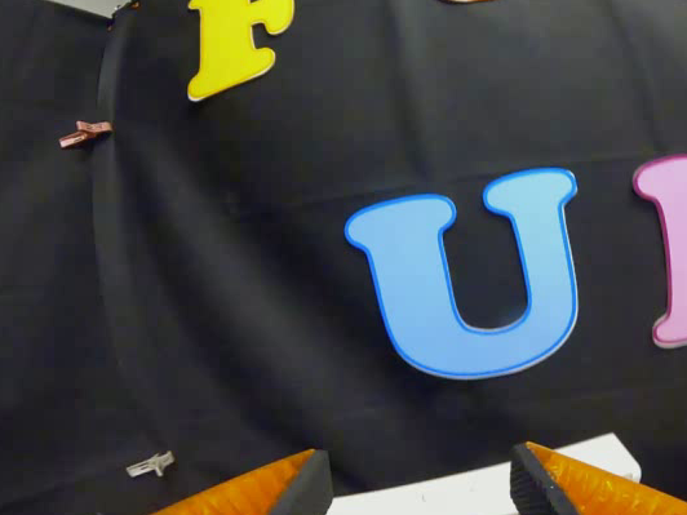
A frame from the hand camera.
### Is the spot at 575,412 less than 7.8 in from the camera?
no

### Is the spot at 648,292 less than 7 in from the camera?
no

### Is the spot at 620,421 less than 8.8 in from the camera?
no

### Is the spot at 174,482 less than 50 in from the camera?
yes

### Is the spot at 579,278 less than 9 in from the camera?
no

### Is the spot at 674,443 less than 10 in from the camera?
no

